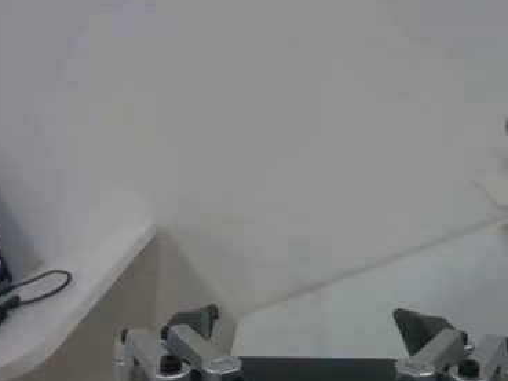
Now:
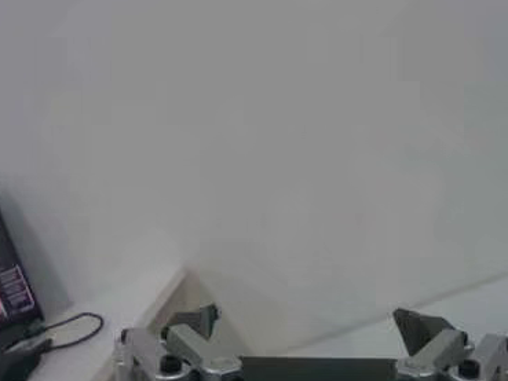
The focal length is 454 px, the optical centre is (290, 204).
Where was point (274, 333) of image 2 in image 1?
[247, 289]
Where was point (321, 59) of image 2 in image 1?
[290, 9]
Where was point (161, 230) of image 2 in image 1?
[130, 187]
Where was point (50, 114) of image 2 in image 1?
[9, 67]
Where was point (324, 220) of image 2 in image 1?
[295, 175]
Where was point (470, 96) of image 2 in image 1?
[440, 48]
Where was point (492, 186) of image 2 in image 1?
[461, 140]
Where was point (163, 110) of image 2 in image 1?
[128, 62]
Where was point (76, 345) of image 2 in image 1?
[42, 300]
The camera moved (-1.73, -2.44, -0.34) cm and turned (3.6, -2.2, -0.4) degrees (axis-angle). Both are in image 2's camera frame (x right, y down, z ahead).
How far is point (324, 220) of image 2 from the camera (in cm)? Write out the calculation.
In image 1: (295, 175)
Lens distortion: small
With the camera's turn undone = (295, 175) rotated by (-3.6, 2.2, 0.4) degrees = (313, 204)
Parallax in y = 204 - 220 = -16 px
Pixels from centre = 204 - 204 = 0 px
Depth = (focal length * move down - pixels from centre * move ahead) / parallax = (454 * (-2.44) - 0 * (-0.34)) / (-16) = (-1107.76 - 0) / (-16) = -1107.76 / (-16) = 69.2 cm
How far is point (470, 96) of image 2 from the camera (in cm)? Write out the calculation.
In image 1: (440, 48)
Lens distortion: small
With the camera's turn undone = (440, 48) rotated by (-3.6, 2.2, 0.4) degrees = (457, 78)
Parallax in y = 78 - 96 = -18 px
Pixels from centre = 78 - 204 = -126 px
Depth = (focal length * move down - pixels from centre * move ahead) / parallax = (454 * (-2.44) - (-126) * (-0.34)) / (-18) = (-1107.76 - 42.84) / (-18) = -1150.6 / (-18) = 63.9 cm
